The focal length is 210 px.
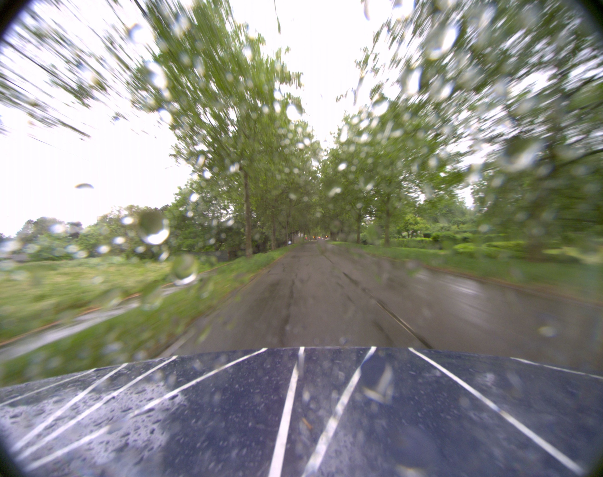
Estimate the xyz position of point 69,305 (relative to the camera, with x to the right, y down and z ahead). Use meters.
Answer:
(-10.45, 2.91, 9.50)

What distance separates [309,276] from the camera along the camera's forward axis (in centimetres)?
901

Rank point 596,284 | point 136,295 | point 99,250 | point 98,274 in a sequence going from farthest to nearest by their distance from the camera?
point 99,250
point 98,274
point 136,295
point 596,284

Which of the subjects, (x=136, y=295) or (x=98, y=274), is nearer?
(x=136, y=295)

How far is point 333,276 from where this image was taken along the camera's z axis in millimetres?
8743

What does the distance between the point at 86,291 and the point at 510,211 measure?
29.3 meters

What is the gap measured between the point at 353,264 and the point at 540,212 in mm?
7939

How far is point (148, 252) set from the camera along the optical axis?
2818cm

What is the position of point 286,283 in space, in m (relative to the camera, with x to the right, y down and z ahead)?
(-0.63, 1.61, 8.03)

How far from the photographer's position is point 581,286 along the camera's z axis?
4641 mm

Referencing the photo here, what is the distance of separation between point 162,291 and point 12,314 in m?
6.83

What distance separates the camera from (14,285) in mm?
15368

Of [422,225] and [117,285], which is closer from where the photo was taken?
[117,285]

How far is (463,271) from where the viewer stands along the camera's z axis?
303 inches

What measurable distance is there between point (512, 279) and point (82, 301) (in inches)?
671

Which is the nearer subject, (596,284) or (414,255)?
(596,284)

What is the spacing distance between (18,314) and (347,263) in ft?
48.8

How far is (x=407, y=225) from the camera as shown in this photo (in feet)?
152

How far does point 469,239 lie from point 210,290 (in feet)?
112

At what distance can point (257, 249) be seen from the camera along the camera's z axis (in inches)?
1701

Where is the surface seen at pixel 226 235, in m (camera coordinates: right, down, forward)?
(-11.20, -0.76, 31.02)

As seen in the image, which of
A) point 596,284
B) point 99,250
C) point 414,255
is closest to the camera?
point 596,284

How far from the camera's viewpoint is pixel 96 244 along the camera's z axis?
5619cm
